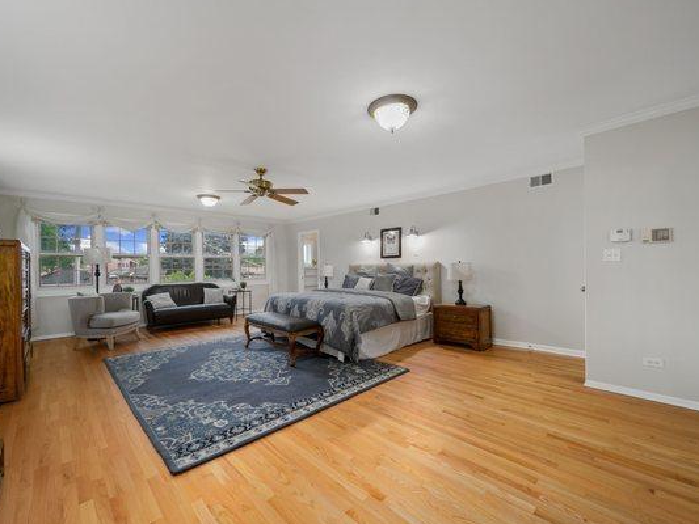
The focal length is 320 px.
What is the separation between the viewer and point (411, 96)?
2.37 m

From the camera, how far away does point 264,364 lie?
3.60m

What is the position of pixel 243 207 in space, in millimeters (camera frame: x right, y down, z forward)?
(-2222, -1129, 6515)

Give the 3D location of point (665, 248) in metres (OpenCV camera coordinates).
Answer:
(2.58, -0.11, 2.70)

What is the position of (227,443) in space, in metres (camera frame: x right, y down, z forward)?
(-0.81, 1.19, 2.04)

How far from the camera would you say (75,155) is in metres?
3.37

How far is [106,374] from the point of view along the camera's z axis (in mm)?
3316

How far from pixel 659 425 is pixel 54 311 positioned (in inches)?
299

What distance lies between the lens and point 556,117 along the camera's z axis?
2.82 m

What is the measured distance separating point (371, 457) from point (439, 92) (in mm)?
2519

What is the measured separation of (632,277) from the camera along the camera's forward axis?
9.30 ft

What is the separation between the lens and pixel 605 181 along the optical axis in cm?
295

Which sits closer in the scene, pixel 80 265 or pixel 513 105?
pixel 513 105

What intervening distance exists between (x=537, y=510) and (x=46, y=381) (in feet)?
13.9

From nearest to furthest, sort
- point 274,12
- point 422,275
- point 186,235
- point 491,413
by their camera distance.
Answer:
point 274,12 → point 491,413 → point 422,275 → point 186,235

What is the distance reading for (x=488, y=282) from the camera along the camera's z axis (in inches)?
187

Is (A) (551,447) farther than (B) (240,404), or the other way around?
(B) (240,404)

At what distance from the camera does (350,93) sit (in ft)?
7.58

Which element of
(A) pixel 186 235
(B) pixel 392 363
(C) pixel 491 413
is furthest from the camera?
(A) pixel 186 235

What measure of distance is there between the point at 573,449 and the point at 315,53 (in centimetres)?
290

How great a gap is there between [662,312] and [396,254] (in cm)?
362

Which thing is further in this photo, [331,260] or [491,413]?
[331,260]

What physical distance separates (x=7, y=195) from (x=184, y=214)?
8.44 feet
